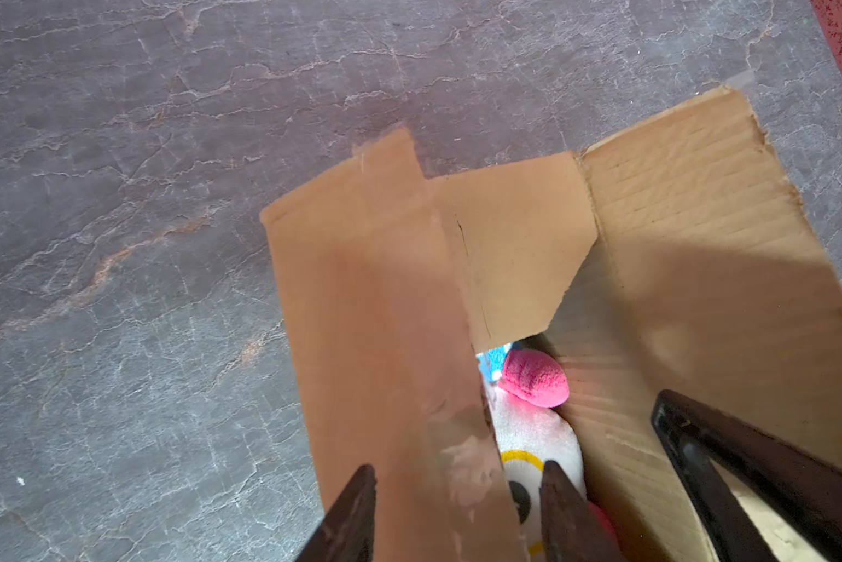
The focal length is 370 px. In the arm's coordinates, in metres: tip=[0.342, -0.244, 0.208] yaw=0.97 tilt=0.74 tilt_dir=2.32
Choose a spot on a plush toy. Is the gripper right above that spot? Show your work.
Plush toy: at (525, 378)
Going straight down, the gripper lands at: (403, 412)
Error right in the picture ≈ 0.063 m
Error up in the picture ≈ 0.024 m
Picture right, in the arm's axes = (cos(yaw), sin(yaw)) = (cos(0.97), sin(0.97)) = (0.565, 0.825)
Picture up, in the arm's axes = (-sin(yaw), cos(yaw)) = (-0.825, 0.565)
Move = error right × picture right + error up × picture up = 0.063 × (0.565, 0.825) + 0.024 × (-0.825, 0.565) = (0.016, 0.066) m
New position = tip + move = (0.342, -0.244) + (0.016, 0.066) = (0.358, -0.178) m
Distance to move = √(0.016² + 0.066²) = 0.068 m
Lined up (within 0.02 m)? 0.068 ≥ 0.02, so no
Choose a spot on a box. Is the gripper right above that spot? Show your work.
Box: at (645, 248)
Going straight down, the gripper lands at: (403, 412)
Error right in the picture ≈ 0.085 m
Error up in the picture ≈ 0.072 m
Picture right, in the arm's axes = (cos(yaw), sin(yaw)) = (cos(0.97), sin(0.97)) = (0.565, 0.825)
Picture up, in the arm's axes = (-sin(yaw), cos(yaw)) = (-0.825, 0.565)
Move = error right × picture right + error up × picture up = 0.085 × (0.565, 0.825) + 0.072 × (-0.825, 0.565) = (-0.011, 0.111) m
New position = tip + move = (0.342, -0.244) + (-0.011, 0.111) = (0.331, -0.133) m
Distance to move = √((-0.011)² + 0.111²) = 0.112 m
Lined up (within 0.02 m)? 0.112 ≥ 0.02, so no
